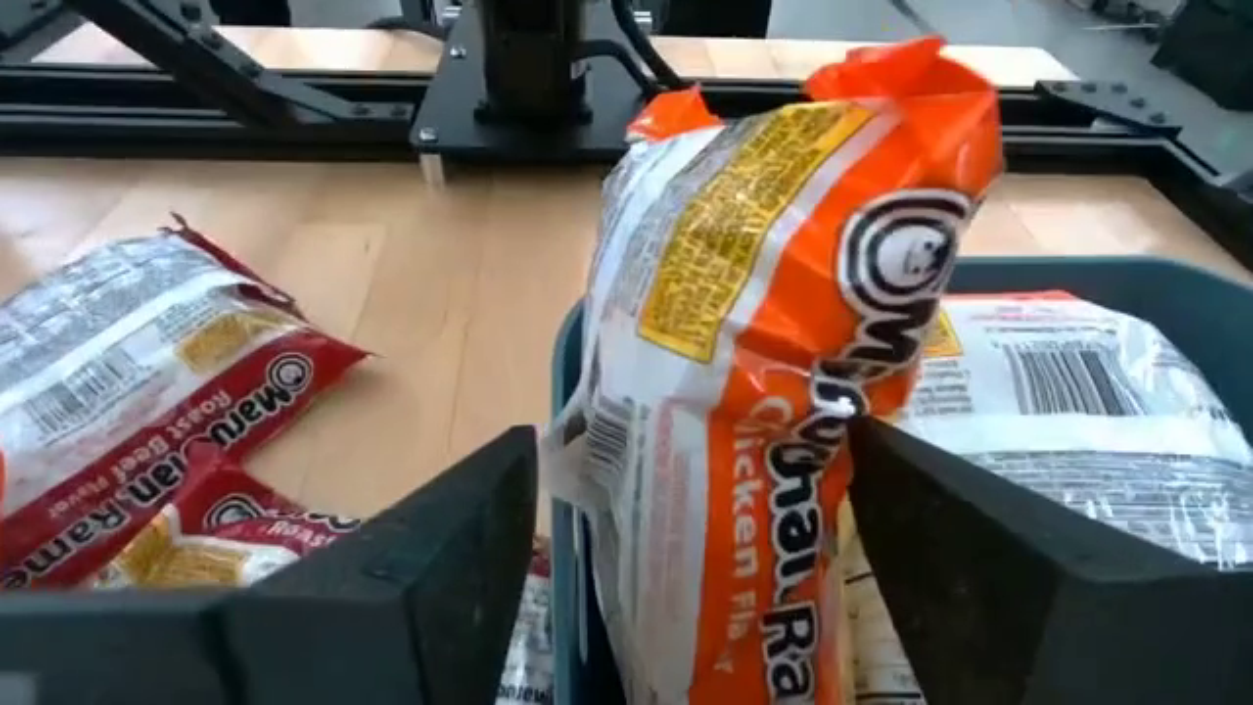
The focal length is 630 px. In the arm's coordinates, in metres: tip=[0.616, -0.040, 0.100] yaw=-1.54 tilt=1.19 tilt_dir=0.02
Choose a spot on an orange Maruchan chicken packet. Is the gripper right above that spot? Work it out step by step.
Orange Maruchan chicken packet: at (786, 335)
Where the gripper would land: (688, 461)
Error right in the image ≈ 0.009 m
Error up in the image ≈ -0.007 m (measured parallel to the ground, though from here the point appears above the landing spot)
Image right, in the arm's axes = (cos(yaw), sin(yaw)) = (cos(-1.54), sin(-1.54)) = (0.031, -1.000)
Image up, in the arm's axes = (-sin(yaw), cos(yaw)) = (1.000, 0.031)
Move = error right × image right + error up × image up = 0.009 × (0.031, -1.000) + (-0.007) × (1.000, 0.031) = (-0.007, -0.009) m
New position = tip + move = (0.616, -0.040) + (-0.007, -0.009) = (0.609, -0.049) m
Distance to move = √((-0.007)² + (-0.009)²) = 0.011 m
Lined up (within 0.02 m)? 0.011 < 0.02, so yes
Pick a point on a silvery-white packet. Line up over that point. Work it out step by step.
Silvery-white packet: at (1067, 382)
Where the gripper would land: (688, 461)
Error right in the image ≈ 0.090 m
Error up in the image ≈ 0.033 m
Image right, in the arm's axes = (cos(yaw), sin(yaw)) = (cos(-1.54), sin(-1.54)) = (0.031, -1.000)
Image up, in the arm's axes = (-sin(yaw), cos(yaw)) = (1.000, 0.031)
Move = error right × image right + error up × image up = 0.090 × (0.031, -1.000) + 0.033 × (1.000, 0.031) = (0.036, -0.089) m
New position = tip + move = (0.616, -0.040) + (0.036, -0.089) = (0.652, -0.129) m
Distance to move = √(0.036² + (-0.089)²) = 0.096 m
Lined up already (within 0.02 m)? 0.096 ≥ 0.02, so no
